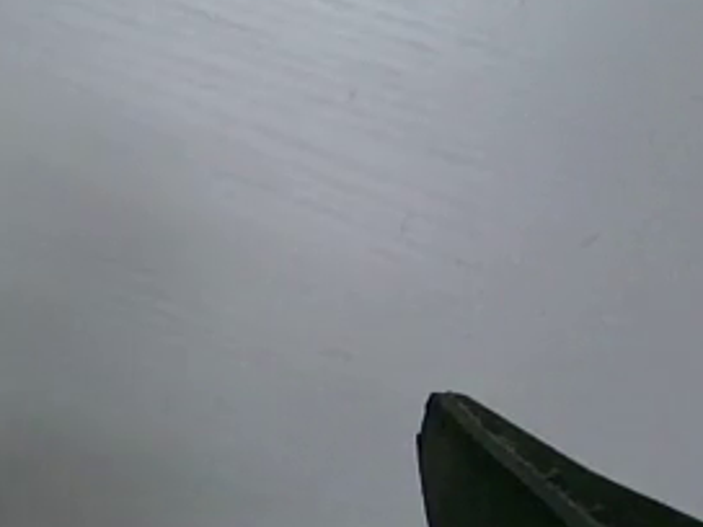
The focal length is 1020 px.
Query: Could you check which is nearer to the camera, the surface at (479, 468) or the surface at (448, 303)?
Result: surface at (479, 468)
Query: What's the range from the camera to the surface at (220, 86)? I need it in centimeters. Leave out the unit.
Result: 29.0
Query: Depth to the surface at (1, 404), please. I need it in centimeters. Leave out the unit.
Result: 28.3
